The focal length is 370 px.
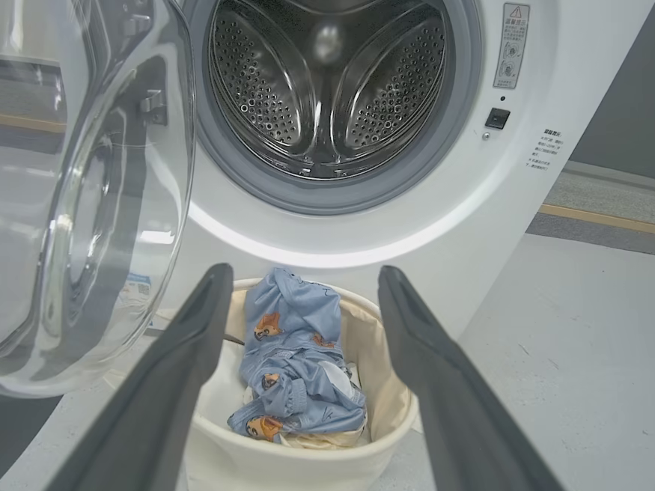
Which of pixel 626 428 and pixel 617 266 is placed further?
pixel 617 266

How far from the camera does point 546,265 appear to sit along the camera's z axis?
1.087 m

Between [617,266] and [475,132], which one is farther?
[617,266]

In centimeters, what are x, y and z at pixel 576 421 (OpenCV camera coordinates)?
(46.4, 32.9, 68.4)

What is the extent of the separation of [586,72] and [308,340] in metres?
0.455

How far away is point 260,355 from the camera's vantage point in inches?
19.75

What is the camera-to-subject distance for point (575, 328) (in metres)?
0.888

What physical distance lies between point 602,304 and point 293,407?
3.166ft

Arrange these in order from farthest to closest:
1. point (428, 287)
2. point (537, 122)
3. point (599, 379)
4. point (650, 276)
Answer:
point (650, 276) > point (599, 379) > point (428, 287) > point (537, 122)

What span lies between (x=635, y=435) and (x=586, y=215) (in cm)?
72.3

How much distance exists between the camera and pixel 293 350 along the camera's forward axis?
48.9 cm

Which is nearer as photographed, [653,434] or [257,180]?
[257,180]

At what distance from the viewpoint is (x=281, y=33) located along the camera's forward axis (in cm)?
66.5

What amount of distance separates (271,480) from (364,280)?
284mm

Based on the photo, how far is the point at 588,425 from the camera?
2.235 ft

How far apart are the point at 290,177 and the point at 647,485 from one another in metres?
0.781

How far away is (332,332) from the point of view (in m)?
0.523

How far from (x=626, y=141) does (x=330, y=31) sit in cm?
129.0

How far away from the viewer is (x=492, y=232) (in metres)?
0.497

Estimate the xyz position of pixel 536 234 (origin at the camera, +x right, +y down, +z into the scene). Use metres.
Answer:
(0.694, -0.036, 1.225)

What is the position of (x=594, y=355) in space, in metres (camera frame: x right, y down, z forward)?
(0.602, 0.250, 0.828)

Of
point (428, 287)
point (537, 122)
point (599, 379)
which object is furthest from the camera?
point (599, 379)

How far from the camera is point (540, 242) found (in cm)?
118.9
